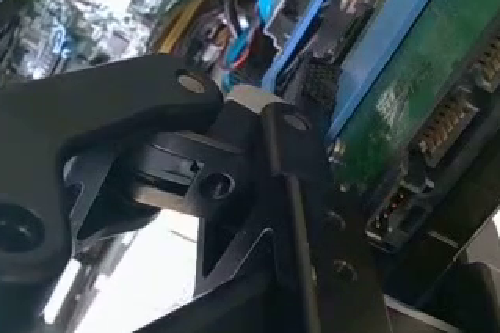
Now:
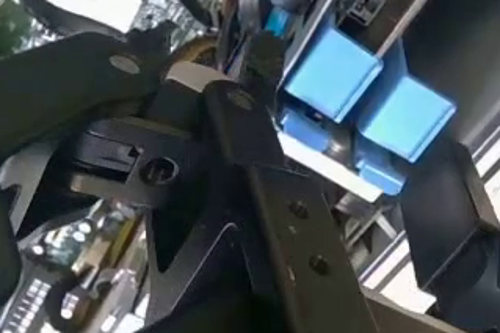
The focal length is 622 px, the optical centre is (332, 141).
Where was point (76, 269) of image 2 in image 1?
hidden
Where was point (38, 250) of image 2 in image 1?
hidden
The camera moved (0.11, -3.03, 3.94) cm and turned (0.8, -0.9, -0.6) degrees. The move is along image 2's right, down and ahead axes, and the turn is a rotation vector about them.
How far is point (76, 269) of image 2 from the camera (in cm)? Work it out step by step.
Same point in image 1: hidden, so can't triangulate
Depth by eye ≈ 40.4 cm
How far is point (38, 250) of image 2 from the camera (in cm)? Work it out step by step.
Same point in image 1: hidden, so can't triangulate
Depth by eye ≈ 40.7 cm
